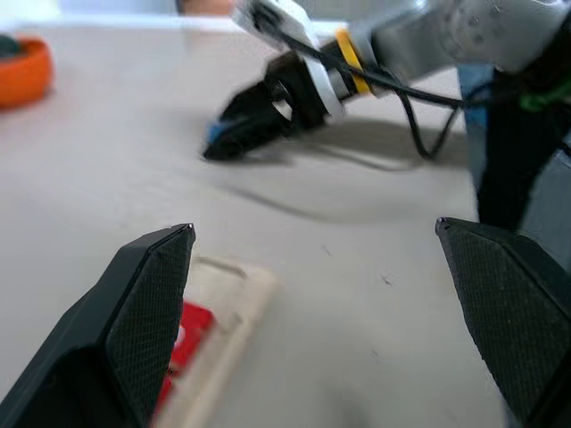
the wooden tray at x=234, y=308 distance from viewpoint (cm) ... 18.0
the orange bowl at x=20, y=69 distance from viewpoint (cm) ... 34.6
the point at x=525, y=40 distance from viewpoint (cm) ... 22.2
the point at x=241, y=367 distance from viewpoint (cm) ... 16.0
